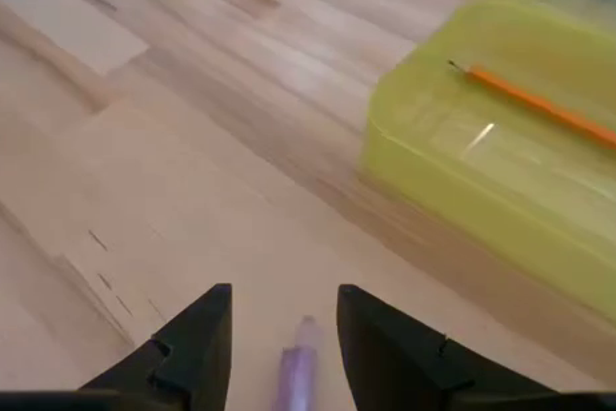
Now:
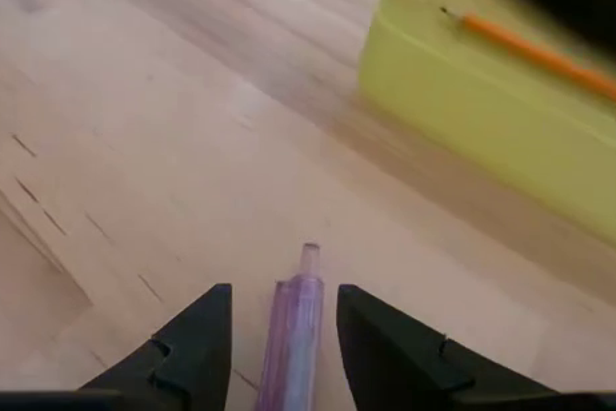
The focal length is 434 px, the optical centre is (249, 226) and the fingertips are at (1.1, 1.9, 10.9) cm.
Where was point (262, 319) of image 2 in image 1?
[270, 382]
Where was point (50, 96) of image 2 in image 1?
[114, 194]
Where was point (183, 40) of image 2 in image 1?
[215, 126]
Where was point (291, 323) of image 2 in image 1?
[291, 386]
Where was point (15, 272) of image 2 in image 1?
[100, 345]
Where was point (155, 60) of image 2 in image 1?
[192, 150]
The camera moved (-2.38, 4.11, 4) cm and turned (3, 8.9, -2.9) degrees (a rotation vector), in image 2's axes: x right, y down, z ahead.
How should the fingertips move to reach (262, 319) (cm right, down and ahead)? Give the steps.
Same point in image 1: (270, 382)
Lens distortion: small
Without the rotation = (270, 382) rotated by (-3, -8.9, 2.9) degrees = (193, 408)
Shift in y = 408 - 319 = 89 px
Pixels from centre = 408 - 226 = 182 px
Depth = (focal length * move down - pixels from centre * move ahead) / shift = (434 * 4.11 - 182 * 4) / 89 = (1783.74 - 728) / 89 = 1055.74 / 89 = 11.9 cm
Right of the camera = (x - centre x) * depth / focal length = (262 - 249) * 11.9 / 434 = 0.4 cm
Down from the camera = (y - centre y) * depth / focal length = (319 - 226) * 11.9 / 434 = 2.6 cm
From the fingertips = (right, down, depth) - fingertips = (0.4, 2.6, 11.9) - (1.1, 1.9, 10.9) = (-0.7, 0.7, 1.0) cm
Between the fingers? maybe
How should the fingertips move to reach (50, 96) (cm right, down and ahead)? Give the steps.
Same point in image 1: (114, 194)
Lens distortion: small
Without the rotation = (114, 194) rotated by (-3, -8.9, 2.9) degrees = (38, 207)
Shift in y = 207 - 96 = 111 px
Pixels from centre = 207 - 226 = -19 px
Depth = (focal length * move down - pixels from centre * move ahead) / shift = (434 * 4.11 - (-19) * 4) / 111 = (1783.74 - (-76)) / 111 = 1859.74 / 111 = 16.8 cm
Right of the camera = (x - centre x) * depth / focal length = (50 - 249) * 16.8 / 434 = -7.7 cm
Down from the camera = (y - centre y) * depth / focal length = (96 - 226) * 16.8 / 434 = -5.0 cm
From the fingertips = (right, down, depth) - fingertips = (-7.7, -5.0, 16.8) - (1.1, 1.9, 10.9) = (-8.8, -6.9, 5.9) cm
Between the fingers? no
